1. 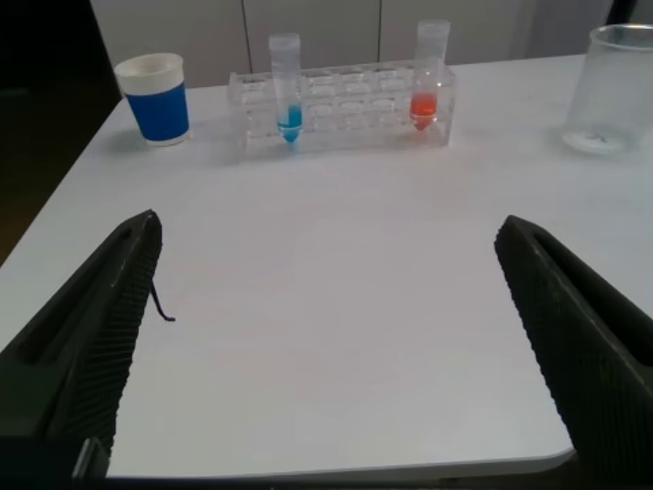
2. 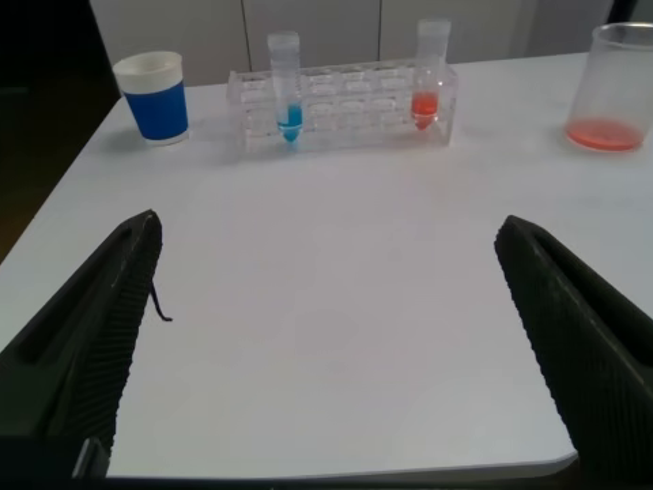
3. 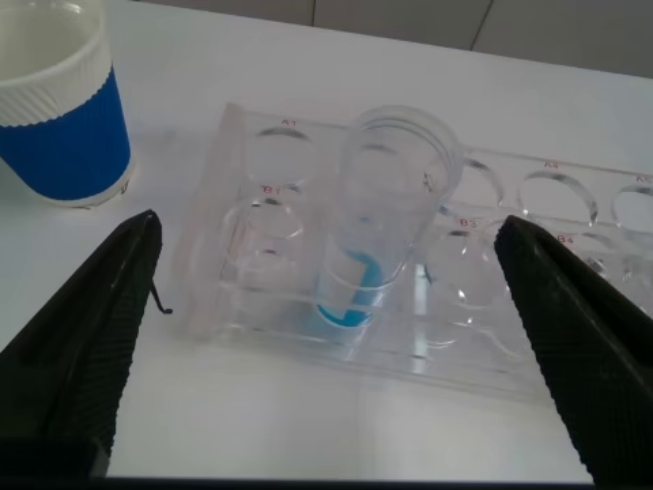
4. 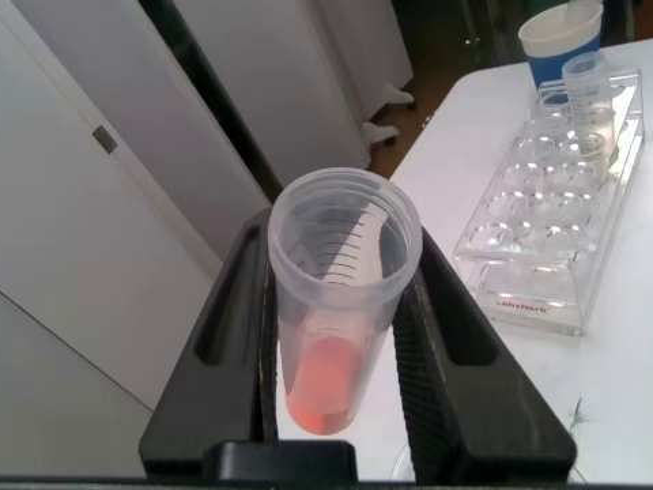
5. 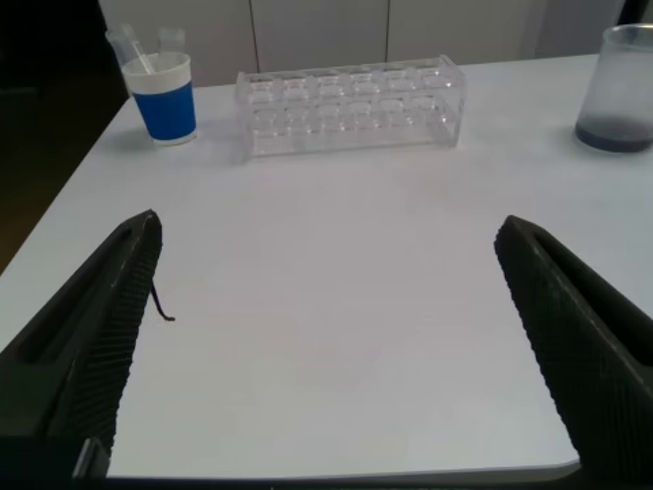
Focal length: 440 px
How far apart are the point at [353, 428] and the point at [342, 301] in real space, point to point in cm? about 9.7 centimetres
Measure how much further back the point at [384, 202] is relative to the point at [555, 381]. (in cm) about 32.6 centimetres
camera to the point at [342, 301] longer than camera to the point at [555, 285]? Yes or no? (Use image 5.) yes
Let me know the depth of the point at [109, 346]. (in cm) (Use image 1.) about 7.9 centimetres
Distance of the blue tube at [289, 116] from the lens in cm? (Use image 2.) about 46.7 centimetres
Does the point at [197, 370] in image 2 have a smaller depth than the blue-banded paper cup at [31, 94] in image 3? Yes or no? no
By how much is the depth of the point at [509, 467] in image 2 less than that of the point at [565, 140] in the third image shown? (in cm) 5.1 centimetres
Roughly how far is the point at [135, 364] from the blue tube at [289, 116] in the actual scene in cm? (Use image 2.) about 29.6 centimetres
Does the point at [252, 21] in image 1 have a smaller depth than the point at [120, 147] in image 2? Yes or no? no
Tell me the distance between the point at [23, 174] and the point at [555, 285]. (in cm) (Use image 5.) about 254.4 centimetres
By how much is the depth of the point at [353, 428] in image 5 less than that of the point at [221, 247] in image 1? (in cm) 12.2 centimetres
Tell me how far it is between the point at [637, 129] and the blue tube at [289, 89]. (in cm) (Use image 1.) about 35.2 centimetres
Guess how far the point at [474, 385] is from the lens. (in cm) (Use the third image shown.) about 20.6 centimetres
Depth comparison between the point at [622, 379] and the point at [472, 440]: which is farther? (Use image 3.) the point at [472, 440]
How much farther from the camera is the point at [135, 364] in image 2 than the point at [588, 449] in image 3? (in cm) 20.3 centimetres
